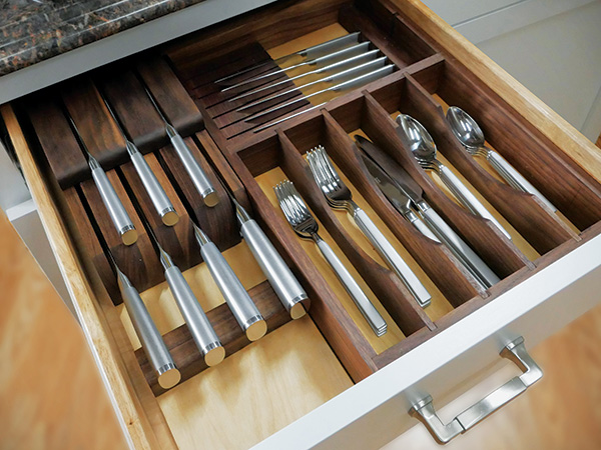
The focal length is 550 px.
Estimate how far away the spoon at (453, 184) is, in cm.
76.7
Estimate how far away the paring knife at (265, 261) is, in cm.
64.0
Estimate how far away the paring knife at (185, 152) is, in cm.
69.1
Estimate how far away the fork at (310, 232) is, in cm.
70.8
